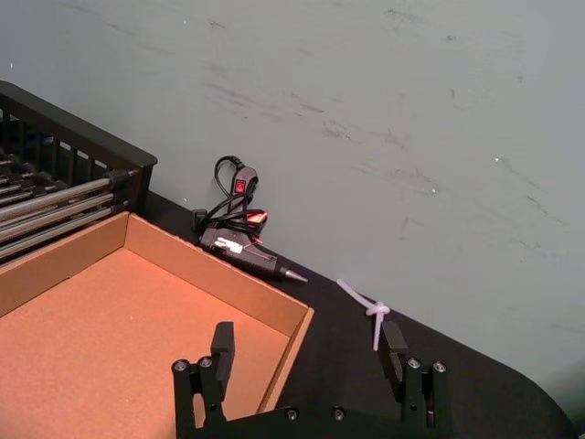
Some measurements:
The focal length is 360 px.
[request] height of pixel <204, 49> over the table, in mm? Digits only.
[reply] 189
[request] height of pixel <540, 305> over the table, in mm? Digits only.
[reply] 85
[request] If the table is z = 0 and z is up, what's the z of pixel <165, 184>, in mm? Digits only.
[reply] 18
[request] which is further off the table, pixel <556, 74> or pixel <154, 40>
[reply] pixel <556, 74>
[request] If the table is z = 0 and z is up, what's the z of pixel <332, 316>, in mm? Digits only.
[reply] 0
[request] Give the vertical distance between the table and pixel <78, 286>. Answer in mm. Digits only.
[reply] 0
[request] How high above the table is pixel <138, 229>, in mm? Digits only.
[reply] 30
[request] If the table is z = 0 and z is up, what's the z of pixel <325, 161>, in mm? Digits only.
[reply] 131
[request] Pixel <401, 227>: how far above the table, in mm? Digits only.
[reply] 99
